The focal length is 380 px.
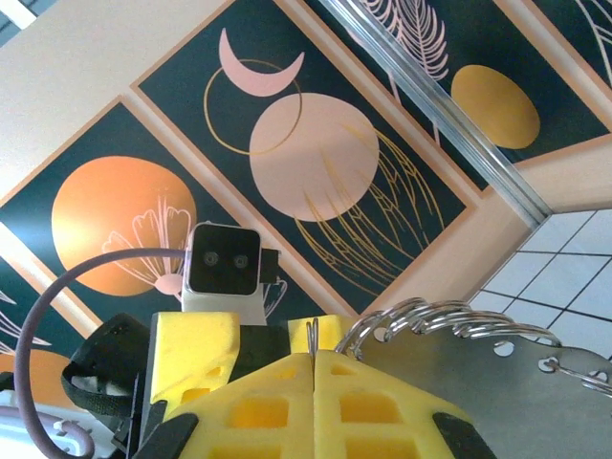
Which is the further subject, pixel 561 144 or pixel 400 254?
pixel 400 254

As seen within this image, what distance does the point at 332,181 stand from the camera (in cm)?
73.9

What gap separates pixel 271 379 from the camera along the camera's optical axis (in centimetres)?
7.6

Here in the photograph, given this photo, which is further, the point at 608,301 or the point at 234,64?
the point at 234,64

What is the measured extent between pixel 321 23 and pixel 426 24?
0.21 m

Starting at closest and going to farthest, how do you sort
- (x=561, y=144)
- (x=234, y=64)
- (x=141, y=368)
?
(x=141, y=368) < (x=561, y=144) < (x=234, y=64)

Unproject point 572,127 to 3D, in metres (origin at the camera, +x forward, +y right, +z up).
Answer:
(0.557, 0.397, 0.158)

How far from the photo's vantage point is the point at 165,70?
0.71 m

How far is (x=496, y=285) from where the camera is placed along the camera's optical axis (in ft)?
2.17

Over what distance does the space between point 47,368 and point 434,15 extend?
0.90 metres

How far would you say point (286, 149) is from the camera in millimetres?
732

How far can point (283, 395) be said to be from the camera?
7.0 cm

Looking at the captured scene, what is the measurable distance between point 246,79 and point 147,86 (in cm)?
18.5

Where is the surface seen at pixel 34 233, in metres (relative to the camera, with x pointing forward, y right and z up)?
(0.686, -0.496, -0.001)

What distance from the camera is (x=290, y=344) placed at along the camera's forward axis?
8.06 inches

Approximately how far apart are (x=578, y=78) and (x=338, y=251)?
0.45 metres

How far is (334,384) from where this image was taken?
73 millimetres
